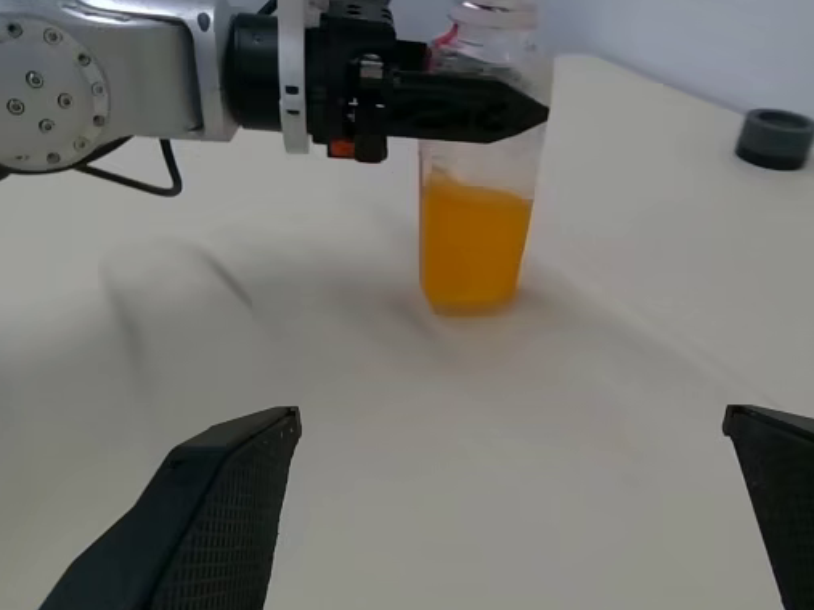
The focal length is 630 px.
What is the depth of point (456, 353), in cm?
33.3
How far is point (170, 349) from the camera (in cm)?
32.2
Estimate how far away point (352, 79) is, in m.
0.278
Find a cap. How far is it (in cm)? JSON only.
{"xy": [776, 140], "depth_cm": 56.7}
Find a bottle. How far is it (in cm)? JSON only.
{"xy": [477, 188], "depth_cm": 32.0}
